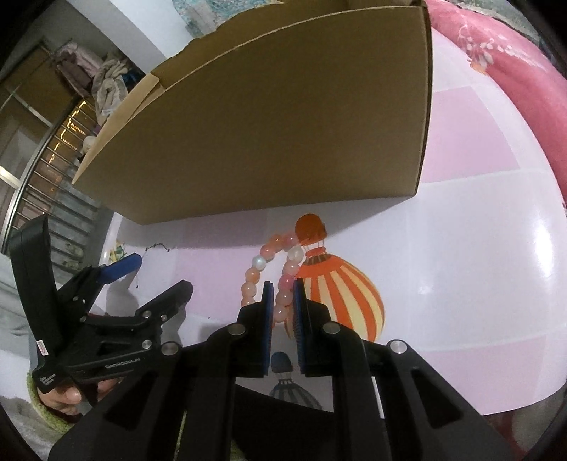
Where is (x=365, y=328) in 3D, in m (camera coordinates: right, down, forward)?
(0.046, 0.051, 0.105)

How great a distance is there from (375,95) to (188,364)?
0.119 meters

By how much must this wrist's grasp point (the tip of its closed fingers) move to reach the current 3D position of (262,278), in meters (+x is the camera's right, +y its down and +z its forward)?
(-0.014, -0.007, 0.014)

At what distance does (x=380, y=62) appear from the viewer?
0.153ft

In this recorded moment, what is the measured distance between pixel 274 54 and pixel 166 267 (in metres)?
0.199

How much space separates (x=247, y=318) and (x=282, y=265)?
57 mm

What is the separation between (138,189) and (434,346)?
0.226 meters

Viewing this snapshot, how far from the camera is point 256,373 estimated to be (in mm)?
65

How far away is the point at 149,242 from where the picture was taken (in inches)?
8.69

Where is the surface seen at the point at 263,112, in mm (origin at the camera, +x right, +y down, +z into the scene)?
(-7, -47, 75)

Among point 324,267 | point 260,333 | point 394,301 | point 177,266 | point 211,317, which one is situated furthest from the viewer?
point 177,266

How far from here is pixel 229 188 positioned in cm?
13.6

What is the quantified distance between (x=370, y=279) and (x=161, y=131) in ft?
0.436

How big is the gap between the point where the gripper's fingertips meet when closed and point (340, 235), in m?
0.051

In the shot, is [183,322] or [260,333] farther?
[183,322]

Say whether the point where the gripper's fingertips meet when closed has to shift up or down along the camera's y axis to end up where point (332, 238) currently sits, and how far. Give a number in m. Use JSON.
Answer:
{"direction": "up", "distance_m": 0.034}

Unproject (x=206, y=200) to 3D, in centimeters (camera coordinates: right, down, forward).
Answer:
(-5.6, -2.6, 15.6)

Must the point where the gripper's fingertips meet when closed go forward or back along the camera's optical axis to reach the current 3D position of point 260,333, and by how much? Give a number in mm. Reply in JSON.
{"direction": "back", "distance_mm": 50}

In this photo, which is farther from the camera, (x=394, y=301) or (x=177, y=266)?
(x=177, y=266)

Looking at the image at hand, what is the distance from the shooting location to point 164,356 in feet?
0.205

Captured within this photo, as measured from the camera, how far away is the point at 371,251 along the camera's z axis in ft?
0.391

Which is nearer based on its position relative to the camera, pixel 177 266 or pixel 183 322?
pixel 183 322

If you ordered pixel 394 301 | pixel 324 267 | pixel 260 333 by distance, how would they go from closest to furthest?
pixel 260 333 → pixel 394 301 → pixel 324 267

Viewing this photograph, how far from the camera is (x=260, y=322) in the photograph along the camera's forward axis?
0.281 feet

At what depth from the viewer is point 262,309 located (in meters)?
0.095

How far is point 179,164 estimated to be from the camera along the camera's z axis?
0.363 feet

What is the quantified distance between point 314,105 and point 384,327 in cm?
11.1
